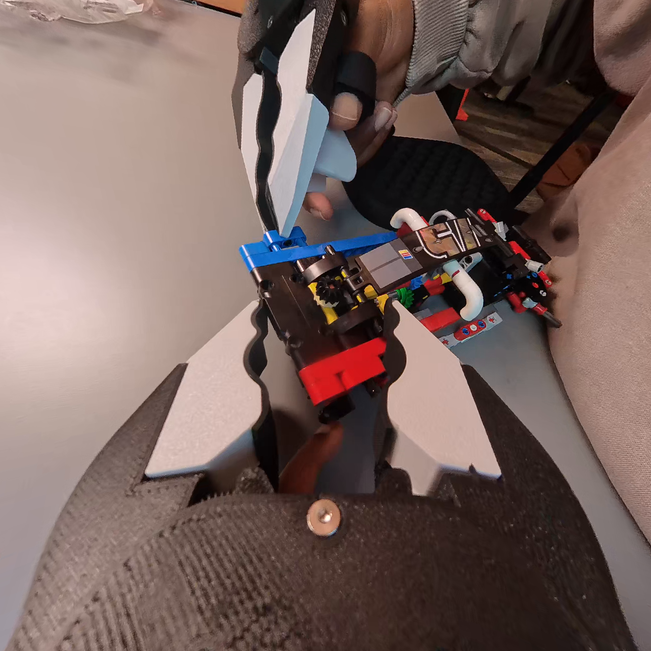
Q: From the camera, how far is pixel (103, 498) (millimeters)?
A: about 56 millimeters
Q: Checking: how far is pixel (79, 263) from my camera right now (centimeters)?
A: about 16.9 centimeters
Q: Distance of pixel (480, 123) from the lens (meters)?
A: about 2.308 meters
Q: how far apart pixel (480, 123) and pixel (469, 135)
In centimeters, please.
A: about 30.6 centimeters
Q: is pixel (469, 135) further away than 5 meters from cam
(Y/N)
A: N
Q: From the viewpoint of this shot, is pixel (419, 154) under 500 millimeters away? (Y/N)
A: Y
